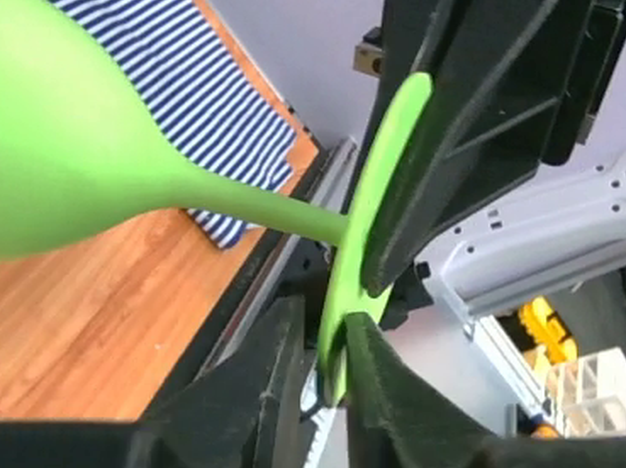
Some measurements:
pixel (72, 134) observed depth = 139 millimeters
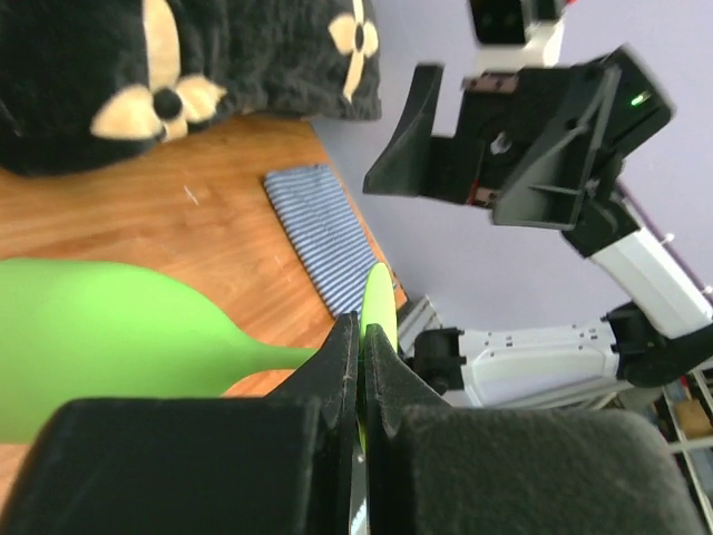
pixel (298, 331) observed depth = 590 millimeters
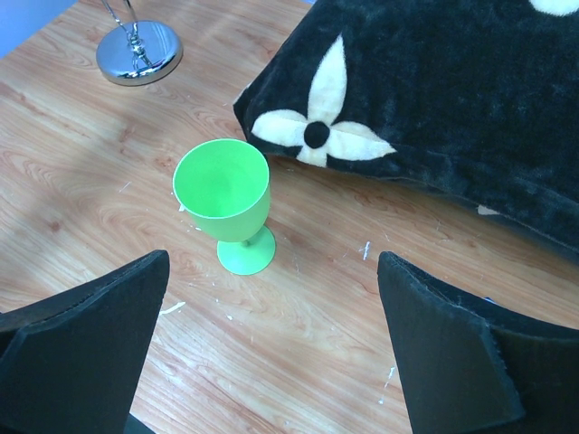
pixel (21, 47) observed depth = 645 millimeters
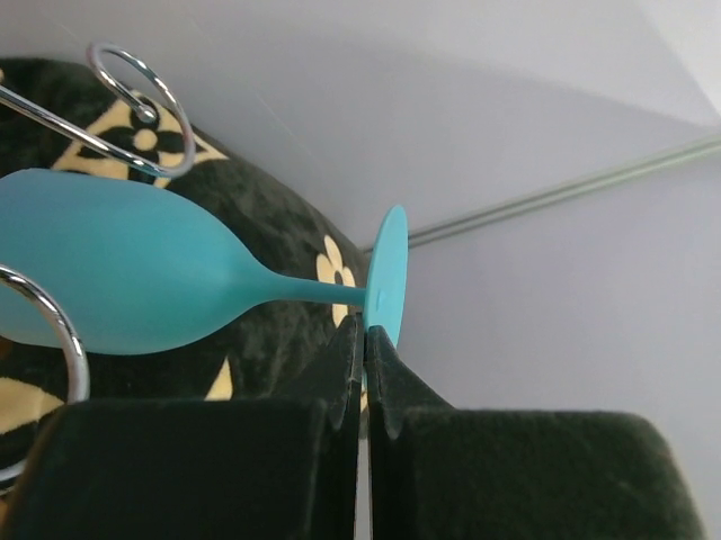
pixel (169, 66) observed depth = 449 millimeters
